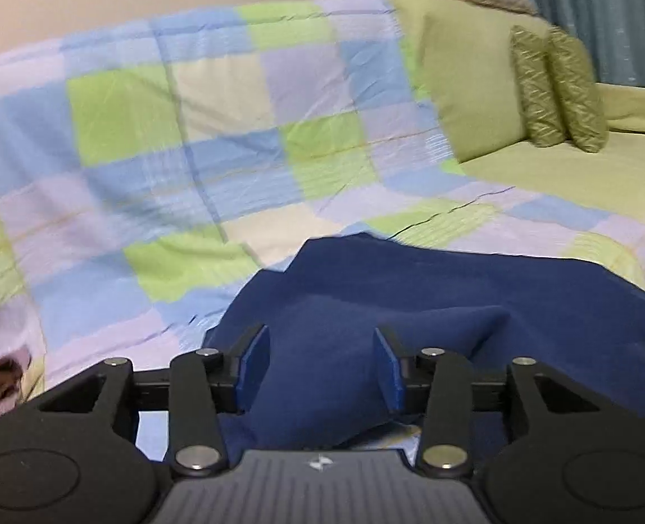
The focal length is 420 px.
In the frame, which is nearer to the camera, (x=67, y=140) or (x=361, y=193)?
(x=67, y=140)

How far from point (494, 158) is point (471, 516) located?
121.3 centimetres

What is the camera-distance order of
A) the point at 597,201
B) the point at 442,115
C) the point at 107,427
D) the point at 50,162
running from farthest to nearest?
the point at 442,115
the point at 597,201
the point at 50,162
the point at 107,427

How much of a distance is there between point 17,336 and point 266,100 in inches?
25.36

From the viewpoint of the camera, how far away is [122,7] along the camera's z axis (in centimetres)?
83.3

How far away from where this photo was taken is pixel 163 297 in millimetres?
621

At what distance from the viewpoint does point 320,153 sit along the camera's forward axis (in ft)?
2.780

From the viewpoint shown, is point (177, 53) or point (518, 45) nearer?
point (177, 53)

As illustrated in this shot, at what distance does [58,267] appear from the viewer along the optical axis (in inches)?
24.86

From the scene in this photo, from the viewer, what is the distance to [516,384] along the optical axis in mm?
80

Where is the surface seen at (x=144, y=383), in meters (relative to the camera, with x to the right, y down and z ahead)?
(-0.042, 0.029, 0.090)

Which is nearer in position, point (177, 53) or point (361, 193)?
point (177, 53)

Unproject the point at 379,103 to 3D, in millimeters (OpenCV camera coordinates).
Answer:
(130, -358, 896)

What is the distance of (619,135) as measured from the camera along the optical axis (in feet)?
4.122

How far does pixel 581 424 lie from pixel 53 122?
781mm

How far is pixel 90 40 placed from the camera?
60.8 cm

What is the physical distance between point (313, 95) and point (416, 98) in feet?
0.923

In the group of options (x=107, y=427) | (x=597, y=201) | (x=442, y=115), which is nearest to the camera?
(x=107, y=427)

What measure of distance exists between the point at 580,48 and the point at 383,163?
854mm

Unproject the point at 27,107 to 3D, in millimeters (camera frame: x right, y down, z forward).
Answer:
(-517, -262, 560)

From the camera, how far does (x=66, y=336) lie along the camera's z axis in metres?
0.558

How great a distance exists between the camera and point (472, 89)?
3.486 feet

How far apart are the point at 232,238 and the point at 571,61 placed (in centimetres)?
114.7
